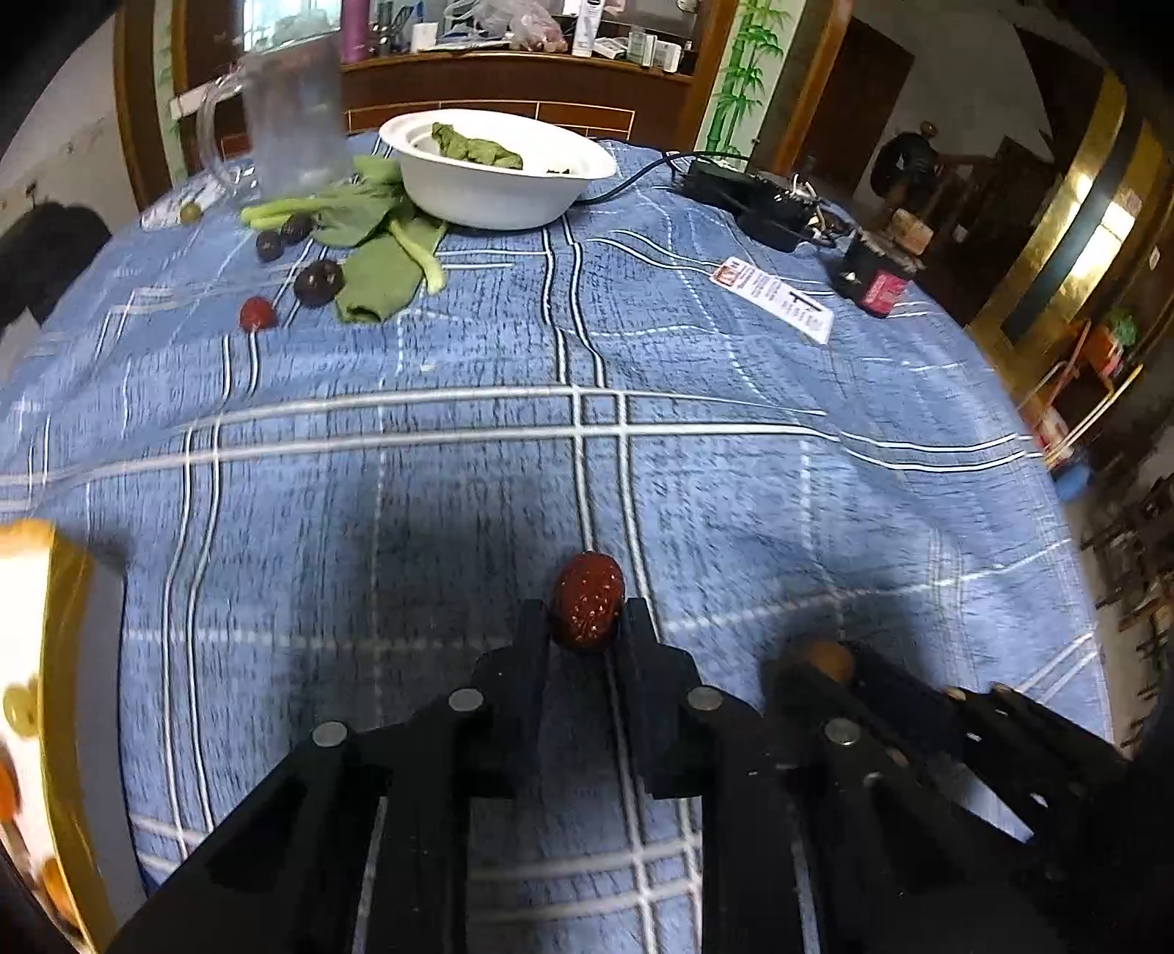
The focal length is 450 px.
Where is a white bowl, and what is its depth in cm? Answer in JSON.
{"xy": [498, 193], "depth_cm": 19.9}
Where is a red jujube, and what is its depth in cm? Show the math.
Pixel: (588, 600)
Opposite edges: (573, 651), (600, 552)
Apparent size = √((600 − 573)² + (651 − 552)²) = 103 px
Real size ≈ 2.9 cm
Depth = focal length × real size / apparent size = 450 × 2.9 / 103 = 12.7 cm
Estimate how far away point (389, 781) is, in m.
0.062
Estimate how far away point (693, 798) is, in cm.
10.8
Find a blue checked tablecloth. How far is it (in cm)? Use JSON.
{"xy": [734, 476], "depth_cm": 16.2}
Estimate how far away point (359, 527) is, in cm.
13.3
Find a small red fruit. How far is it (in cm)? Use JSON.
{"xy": [257, 315], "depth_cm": 16.7}
